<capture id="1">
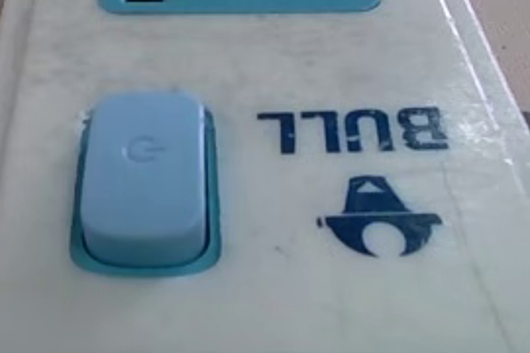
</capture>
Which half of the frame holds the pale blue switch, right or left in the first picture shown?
left
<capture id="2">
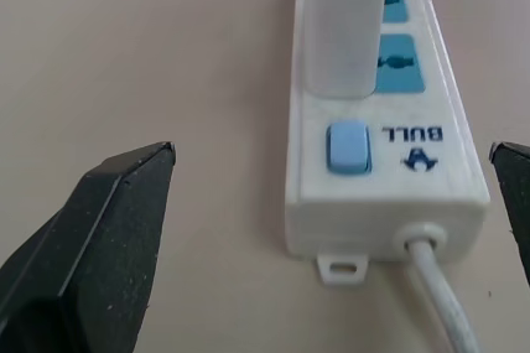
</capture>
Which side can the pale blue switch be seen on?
right
